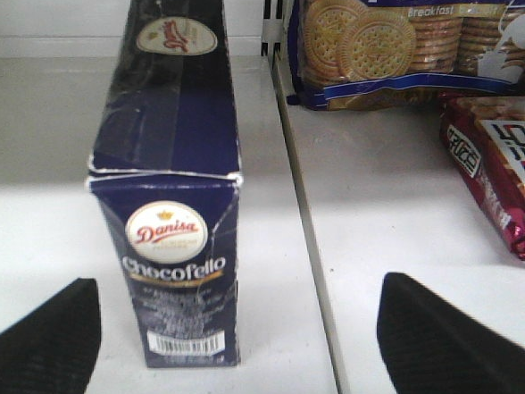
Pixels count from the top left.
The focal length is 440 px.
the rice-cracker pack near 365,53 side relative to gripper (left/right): Right
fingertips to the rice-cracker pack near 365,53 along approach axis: 227 mm
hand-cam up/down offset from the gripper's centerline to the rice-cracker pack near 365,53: 54 mm up
